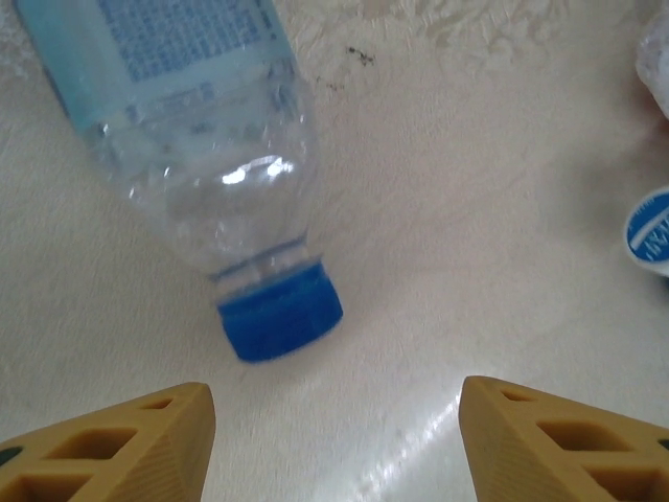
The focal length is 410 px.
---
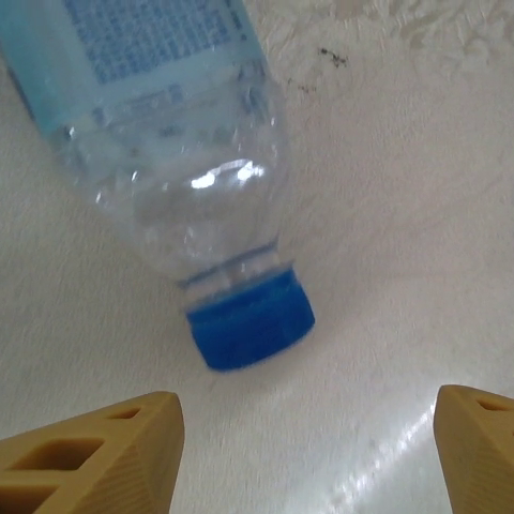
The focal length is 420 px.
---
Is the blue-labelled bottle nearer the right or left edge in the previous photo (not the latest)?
left
